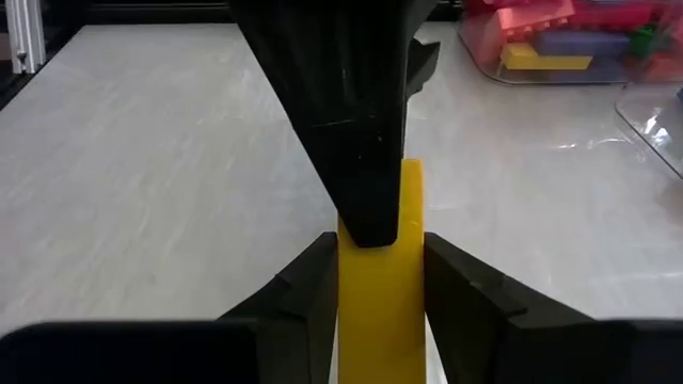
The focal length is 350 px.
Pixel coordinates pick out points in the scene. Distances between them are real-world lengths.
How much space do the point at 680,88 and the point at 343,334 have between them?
0.449 m

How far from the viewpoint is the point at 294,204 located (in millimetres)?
249

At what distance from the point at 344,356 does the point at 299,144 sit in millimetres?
217

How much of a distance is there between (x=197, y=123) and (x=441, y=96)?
0.233 m

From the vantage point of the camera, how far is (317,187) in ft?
0.854

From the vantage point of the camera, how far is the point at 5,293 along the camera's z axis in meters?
0.200

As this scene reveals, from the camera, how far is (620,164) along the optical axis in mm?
284

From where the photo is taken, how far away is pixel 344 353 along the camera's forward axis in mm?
95

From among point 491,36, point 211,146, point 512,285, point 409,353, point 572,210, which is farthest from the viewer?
point 491,36

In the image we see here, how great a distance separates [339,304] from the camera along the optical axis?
9.6 centimetres

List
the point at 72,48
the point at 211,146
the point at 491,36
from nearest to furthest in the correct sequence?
the point at 211,146, the point at 491,36, the point at 72,48

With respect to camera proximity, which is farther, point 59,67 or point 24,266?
point 59,67

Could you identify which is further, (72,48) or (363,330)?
(72,48)

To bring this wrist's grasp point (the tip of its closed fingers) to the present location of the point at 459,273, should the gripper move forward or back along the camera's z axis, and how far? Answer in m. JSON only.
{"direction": "back", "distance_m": 0.035}

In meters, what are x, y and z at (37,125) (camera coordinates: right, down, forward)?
(-0.266, -0.059, 0.298)

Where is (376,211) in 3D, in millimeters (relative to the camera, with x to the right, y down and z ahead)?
(9, 5, 90)

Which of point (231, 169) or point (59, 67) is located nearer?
point (231, 169)

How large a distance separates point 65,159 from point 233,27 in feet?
0.837

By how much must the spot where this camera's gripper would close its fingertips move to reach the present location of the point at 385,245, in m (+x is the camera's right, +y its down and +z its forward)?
(0.002, -0.004, -0.015)

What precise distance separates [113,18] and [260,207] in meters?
0.358

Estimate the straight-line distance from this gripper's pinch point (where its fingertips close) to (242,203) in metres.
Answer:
0.161

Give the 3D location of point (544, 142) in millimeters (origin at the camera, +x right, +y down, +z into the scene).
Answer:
(180, -44, 302)

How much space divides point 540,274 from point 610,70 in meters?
0.261

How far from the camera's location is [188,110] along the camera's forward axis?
0.318 m

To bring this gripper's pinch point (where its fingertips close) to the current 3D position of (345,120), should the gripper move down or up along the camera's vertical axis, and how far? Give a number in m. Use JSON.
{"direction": "up", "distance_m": 0.035}

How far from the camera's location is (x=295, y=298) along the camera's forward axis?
6.4 centimetres

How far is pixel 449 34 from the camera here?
0.428 m
